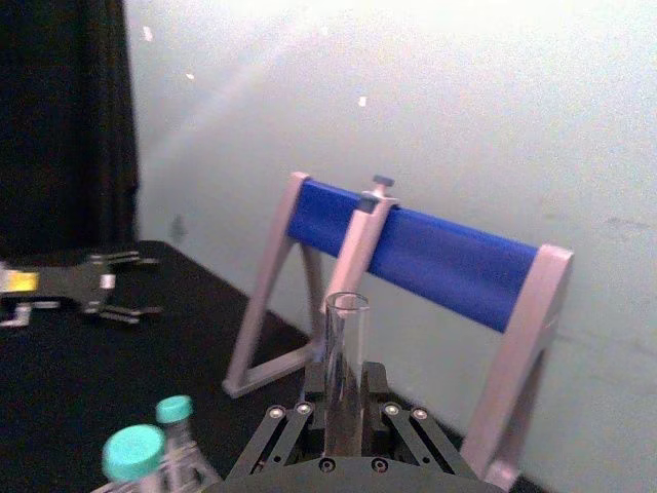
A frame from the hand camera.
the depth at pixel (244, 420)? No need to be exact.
46 centimeters.
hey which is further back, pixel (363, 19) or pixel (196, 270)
Pixel (196, 270).
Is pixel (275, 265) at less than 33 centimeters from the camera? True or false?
False.
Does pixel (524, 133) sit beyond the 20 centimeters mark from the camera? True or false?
True.
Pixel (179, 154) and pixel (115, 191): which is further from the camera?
Pixel (115, 191).
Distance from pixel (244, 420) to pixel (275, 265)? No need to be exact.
18 centimeters.
